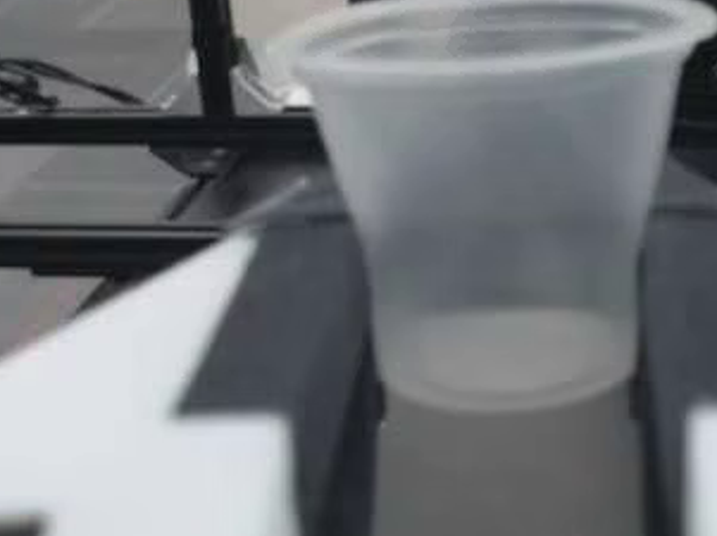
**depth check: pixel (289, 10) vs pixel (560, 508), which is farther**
It's pixel (289, 10).

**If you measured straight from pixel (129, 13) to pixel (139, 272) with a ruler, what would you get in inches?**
Roughly 118.5 in in a straight line.

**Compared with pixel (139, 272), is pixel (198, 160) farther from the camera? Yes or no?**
yes

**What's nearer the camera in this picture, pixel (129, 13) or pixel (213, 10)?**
pixel (213, 10)

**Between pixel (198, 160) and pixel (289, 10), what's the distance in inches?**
My estimate is 5.0 in.

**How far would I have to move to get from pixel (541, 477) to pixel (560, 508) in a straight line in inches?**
Estimated: 0.8 in.

